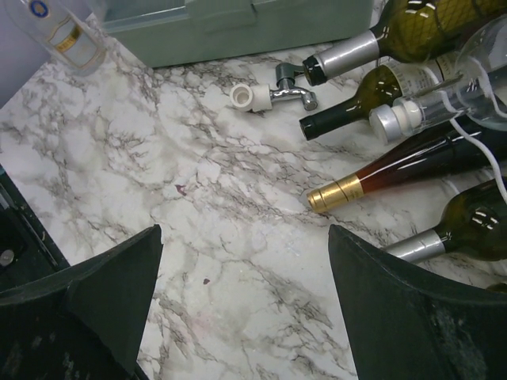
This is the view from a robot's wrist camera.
Query: In top-left-origin pixel coordinates, would checking whether the y of the wine bottle located at (470,229) is below the y of the white label located at (413,78) numerically return true?
Result: No
Query: If the hand sits mid-frame, which side of it, right or left, has more room to spare because of the wine bottle located at (470,229)?
Result: Left
Query: If the gripper ignored the item closer to the image's top edge, which of the white label located at (413,78) or the wine bottle located at (470,229) would it pick?
Result: The wine bottle
